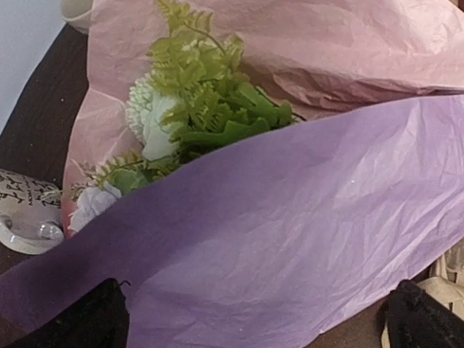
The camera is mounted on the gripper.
<question>How far left or right of the fingertips is the cream mug at x=10, y=209? Report lengths in inches. Return JSON. Use signs: + is right.</question>
<answer>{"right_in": -10.4}</answer>
<question>Estimate how much forward motion is left before the fingertips draw even with the cream mug at x=10, y=209. Report lengths in inches. Return JSON.</question>
<answer>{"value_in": 5.9}</answer>
